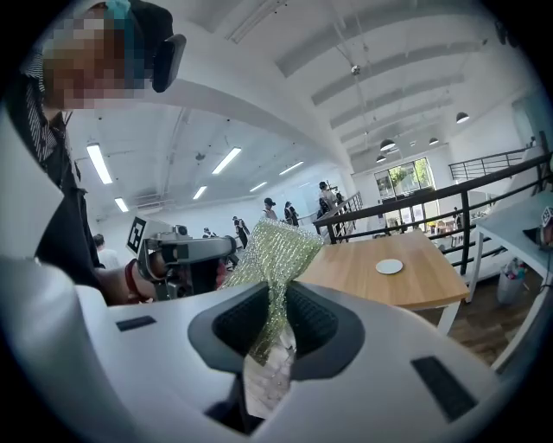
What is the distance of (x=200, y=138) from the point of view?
8.607 feet

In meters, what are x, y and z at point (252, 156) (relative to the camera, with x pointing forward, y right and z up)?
(4.633, -0.925, 2.327)

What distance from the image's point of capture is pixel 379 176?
5.81 meters

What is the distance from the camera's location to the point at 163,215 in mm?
4235

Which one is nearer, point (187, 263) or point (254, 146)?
point (187, 263)

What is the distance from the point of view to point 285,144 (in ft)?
14.85

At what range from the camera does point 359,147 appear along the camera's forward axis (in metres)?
5.53

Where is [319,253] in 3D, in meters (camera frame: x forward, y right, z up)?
(1.147, 0.391, -0.339)

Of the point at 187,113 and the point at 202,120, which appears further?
the point at 202,120

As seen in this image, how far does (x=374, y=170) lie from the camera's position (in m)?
5.79

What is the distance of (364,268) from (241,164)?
210.36 inches

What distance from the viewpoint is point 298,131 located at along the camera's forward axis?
1539mm

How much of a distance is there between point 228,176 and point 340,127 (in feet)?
16.07

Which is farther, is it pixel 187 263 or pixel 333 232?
pixel 333 232

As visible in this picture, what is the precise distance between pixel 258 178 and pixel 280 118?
5424 mm

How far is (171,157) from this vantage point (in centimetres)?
245.6

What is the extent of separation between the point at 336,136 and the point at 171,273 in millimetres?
5903
